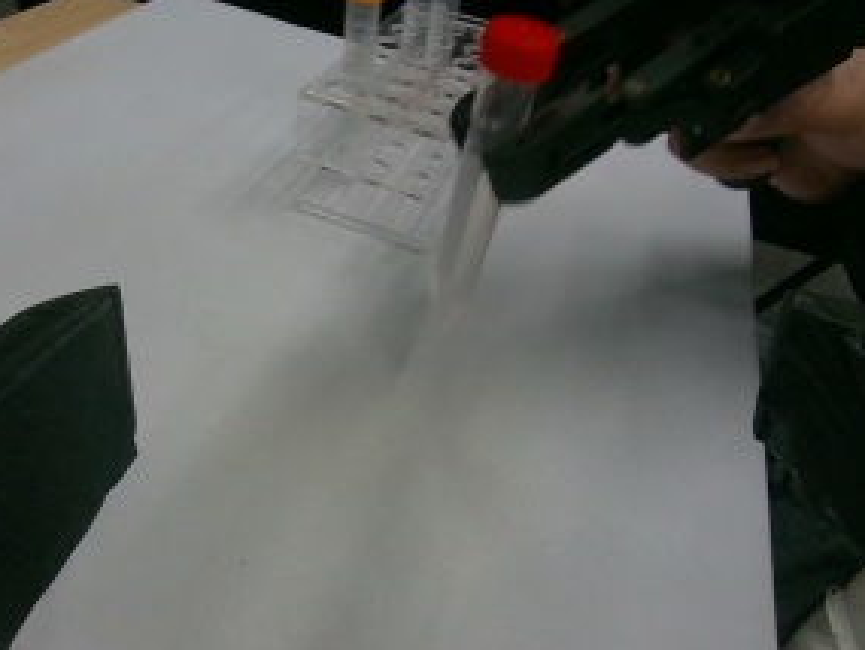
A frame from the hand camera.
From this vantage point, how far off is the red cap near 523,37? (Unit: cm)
approximately 18.0 centimetres

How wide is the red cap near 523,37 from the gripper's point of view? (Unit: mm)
approximately 20 millimetres

